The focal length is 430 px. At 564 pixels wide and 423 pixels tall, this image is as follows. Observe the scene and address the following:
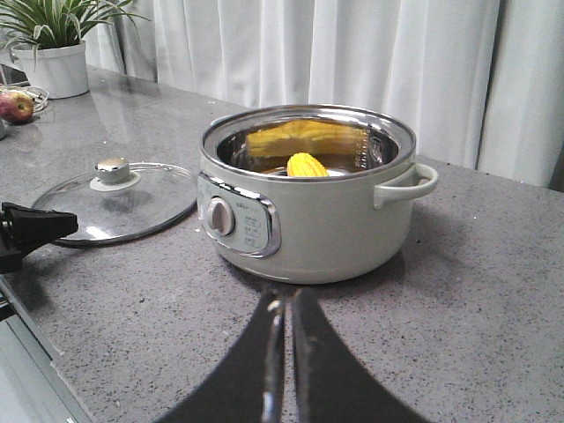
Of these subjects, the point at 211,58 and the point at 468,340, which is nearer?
the point at 468,340

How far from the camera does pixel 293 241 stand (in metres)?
0.412

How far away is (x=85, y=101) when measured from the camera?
3.835ft

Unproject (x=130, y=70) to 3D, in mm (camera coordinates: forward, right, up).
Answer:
(1473, -524, 449)

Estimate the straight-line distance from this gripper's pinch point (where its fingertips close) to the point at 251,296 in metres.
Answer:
0.339

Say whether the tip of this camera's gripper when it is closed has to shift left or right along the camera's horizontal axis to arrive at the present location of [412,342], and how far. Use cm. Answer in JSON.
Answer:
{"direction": "right", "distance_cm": 11.4}

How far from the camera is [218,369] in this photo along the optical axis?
0.079m

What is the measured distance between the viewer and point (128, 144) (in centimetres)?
86.2

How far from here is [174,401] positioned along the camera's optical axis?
34.4 centimetres

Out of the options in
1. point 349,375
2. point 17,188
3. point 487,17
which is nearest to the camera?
point 349,375

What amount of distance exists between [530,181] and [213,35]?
0.823 metres

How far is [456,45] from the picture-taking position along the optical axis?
663 millimetres

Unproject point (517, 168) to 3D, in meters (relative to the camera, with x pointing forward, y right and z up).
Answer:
(0.670, 0.357, 0.052)

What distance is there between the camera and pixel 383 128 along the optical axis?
1.717 feet

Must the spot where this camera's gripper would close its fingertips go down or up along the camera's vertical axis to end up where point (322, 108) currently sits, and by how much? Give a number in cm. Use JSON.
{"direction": "up", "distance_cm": 15.8}

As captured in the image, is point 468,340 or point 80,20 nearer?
point 468,340

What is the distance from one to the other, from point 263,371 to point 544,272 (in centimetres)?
48.9

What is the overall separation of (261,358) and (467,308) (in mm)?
398

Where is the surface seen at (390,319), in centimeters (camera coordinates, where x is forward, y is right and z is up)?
(41.6, 10.1, -11.2)

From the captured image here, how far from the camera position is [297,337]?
9.2cm

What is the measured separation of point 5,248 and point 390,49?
26.65 inches

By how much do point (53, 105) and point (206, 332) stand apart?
991 millimetres

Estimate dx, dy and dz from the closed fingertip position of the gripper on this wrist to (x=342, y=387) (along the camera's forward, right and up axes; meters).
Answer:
(-0.046, 0.009, 0.001)

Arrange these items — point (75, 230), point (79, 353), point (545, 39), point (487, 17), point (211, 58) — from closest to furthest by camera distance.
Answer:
point (79, 353) → point (75, 230) → point (545, 39) → point (487, 17) → point (211, 58)

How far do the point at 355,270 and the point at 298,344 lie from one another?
0.359 m

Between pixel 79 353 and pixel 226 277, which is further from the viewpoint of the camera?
pixel 226 277

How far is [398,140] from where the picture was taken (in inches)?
19.09
